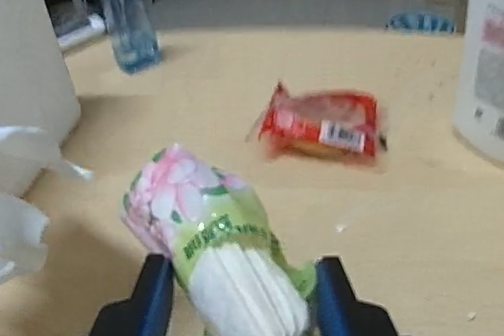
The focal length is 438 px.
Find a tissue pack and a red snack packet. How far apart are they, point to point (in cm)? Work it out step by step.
Tissue pack: at (220, 247), depth: about 10.0 cm
Red snack packet: at (324, 125), depth: about 27.0 cm
Offset in the image plane: about 6.9 cm
Depth offset = 27.0 - 10.0 = 17.0 cm
Straight-line distance = sqrt(offset in the image plane^2 + depth offset^2) = sqrt(6.9^2 + 17.0^2) = 18.3 cm
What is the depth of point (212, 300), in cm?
9.5
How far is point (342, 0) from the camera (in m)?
2.33
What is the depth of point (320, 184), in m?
0.26
